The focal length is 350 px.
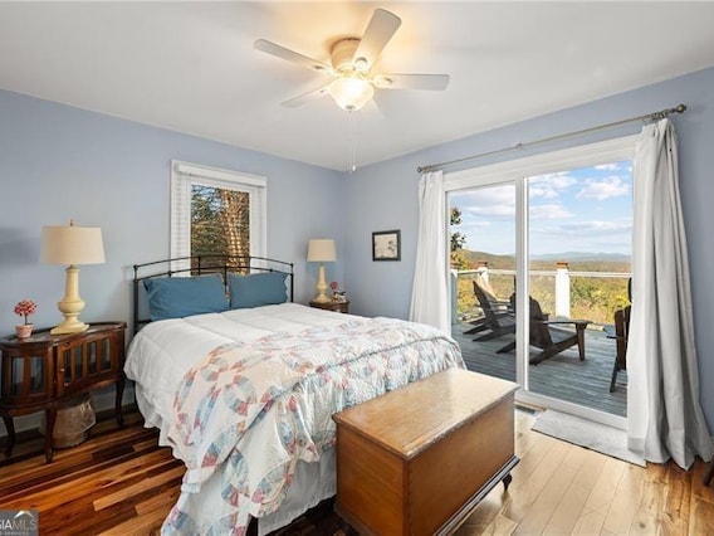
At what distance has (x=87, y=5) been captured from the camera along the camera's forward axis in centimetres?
175

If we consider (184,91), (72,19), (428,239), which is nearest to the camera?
(72,19)

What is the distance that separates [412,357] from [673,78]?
8.56 feet

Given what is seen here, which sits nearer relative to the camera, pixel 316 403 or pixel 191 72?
pixel 316 403

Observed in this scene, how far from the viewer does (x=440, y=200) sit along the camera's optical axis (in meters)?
3.67

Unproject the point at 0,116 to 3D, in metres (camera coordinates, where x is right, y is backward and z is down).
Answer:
(-2.59, -2.58, -1.10)

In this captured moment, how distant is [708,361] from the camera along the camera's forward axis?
7.41 ft

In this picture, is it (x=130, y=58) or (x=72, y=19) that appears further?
(x=130, y=58)

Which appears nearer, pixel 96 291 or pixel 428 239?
pixel 96 291

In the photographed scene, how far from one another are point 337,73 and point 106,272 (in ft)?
8.30

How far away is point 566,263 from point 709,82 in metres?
1.49

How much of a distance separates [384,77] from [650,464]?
2.92m

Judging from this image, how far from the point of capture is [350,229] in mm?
4830

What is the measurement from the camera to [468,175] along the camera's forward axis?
3.51 meters

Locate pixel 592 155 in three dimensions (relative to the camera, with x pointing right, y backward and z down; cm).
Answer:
(188, -275, -90)

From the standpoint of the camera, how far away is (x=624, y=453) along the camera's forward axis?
232cm

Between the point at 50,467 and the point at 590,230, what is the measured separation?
4258 mm

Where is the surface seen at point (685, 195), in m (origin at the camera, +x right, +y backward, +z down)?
(2.23, -2.33, -0.49)

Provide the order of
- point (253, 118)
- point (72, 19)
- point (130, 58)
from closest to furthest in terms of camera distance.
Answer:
point (72, 19) < point (130, 58) < point (253, 118)

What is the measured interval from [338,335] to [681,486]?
2.18m

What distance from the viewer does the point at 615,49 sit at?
6.79 ft

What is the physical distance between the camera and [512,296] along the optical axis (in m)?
3.32

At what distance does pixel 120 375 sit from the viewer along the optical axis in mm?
2732
